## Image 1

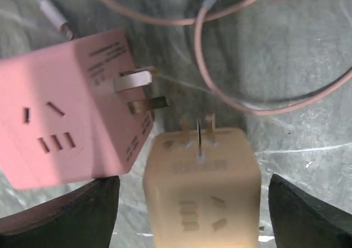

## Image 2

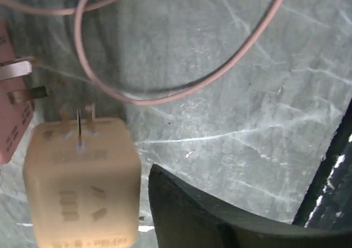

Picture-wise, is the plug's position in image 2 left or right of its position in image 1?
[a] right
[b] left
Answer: [b]
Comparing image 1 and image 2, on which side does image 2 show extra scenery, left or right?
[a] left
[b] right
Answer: [b]
